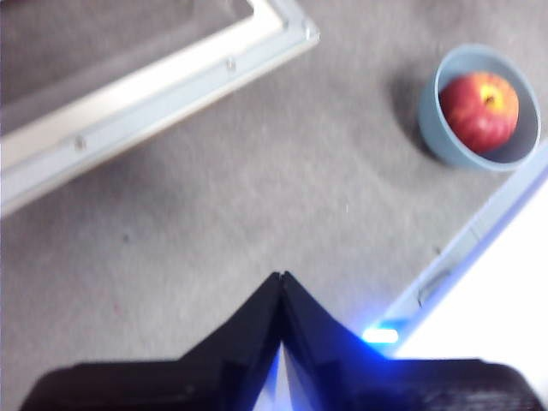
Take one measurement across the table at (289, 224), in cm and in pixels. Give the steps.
True size ≈ 22.2 cm
Edge pixels: (205, 110), (362, 323)
Size in the image = sqrt((362 - 205)^2 + (323 - 110)^2) = 265 px
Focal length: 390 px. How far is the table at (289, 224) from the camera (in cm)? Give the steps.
Depth = focal length * true size / size in the image = 390 * 22.2 / 265 = 32.7 cm
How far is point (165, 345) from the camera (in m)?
0.276
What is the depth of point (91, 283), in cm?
27.0
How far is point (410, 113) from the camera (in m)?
0.395
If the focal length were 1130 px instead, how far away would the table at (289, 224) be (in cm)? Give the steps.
Depth = focal length * true size / size in the image = 1130 * 22.2 / 265 = 94.7 cm
